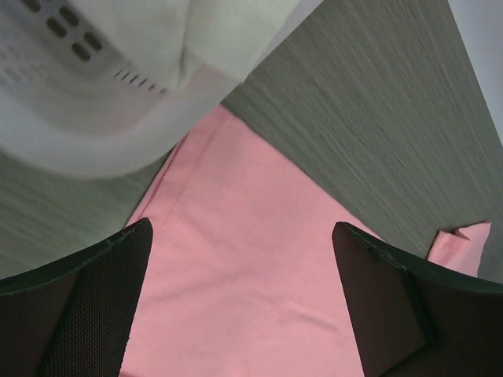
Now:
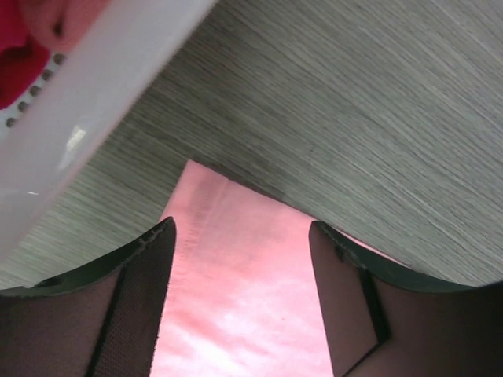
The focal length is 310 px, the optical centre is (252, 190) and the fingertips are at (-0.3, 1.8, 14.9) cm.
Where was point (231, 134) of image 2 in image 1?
[241, 85]
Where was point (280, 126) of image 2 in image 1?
[269, 82]
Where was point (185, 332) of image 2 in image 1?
[186, 231]
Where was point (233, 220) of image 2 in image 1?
[231, 146]
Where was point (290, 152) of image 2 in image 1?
[272, 102]
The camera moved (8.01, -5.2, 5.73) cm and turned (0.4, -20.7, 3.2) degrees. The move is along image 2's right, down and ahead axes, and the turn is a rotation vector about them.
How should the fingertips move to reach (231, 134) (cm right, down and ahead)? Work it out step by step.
Match in image 1: (241, 85)
Lens distortion: small
Corrected for the turn = (241, 85) rotated by (-0.4, 20.7, -3.2) degrees = (350, 80)
Disparity in x = 350 − 231 = 119 px
Pixels from centre = 350 − 252 = 98 px
Depth = (focal length × move right − pixels from centre × move ahead) / disparity = (310 × 8.01 − 98 × 5.73) / 119 = (2483.1 − 561.54) / 119 = 1921.56 / 119 = 16.1 cm
Right of the camera = (x − centre x) × depth / focal length = (231 − 252) × 16.1 / 310 = -1.1 cm
Down from the camera = (y − centre y) × depth / focal length = (134 − 190) × 16.1 / 310 = -2.9 cm
From the fingertips = (right, down, depth) − fingertips = (-1.1, -2.9, 16.1) − (-0.3, 1.8, 14.9) = (-0.8, -4.7, 1.2) cm
Between the fingers? no
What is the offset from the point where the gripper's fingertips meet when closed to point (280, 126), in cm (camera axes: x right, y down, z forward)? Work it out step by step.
Match in image 1: (269, 82)
Lens distortion: small
Corrected for the turn = (269, 82) rotated by (-0.4, 20.7, -3.2) degrees = (382, 71)
Disparity in x = 382 − 280 = 102 px
Pixels from centre = 382 − 252 = 130 px
Depth = (focal length × move right − pixels from centre × move ahead) / disparity = (310 × 8.01 − 130 × 5.73) / 102 = (2483.1 − 744.9) / 102 = 1738.2 / 102 = 17.0 cm
Right of the camera = (x − centre x) × depth / focal length = (280 − 252) × 17.0 / 310 = 1.5 cm
Down from the camera = (y − centre y) × depth / focal length = (126 − 190) × 17.0 / 310 = -3.5 cm
From the fingertips = (right, down, depth) − fingertips = (1.5, -3.5, 17.0) − (-0.3, 1.8, 14.9) = (1.8, -5.3, 2.1) cm
Between the fingers? no
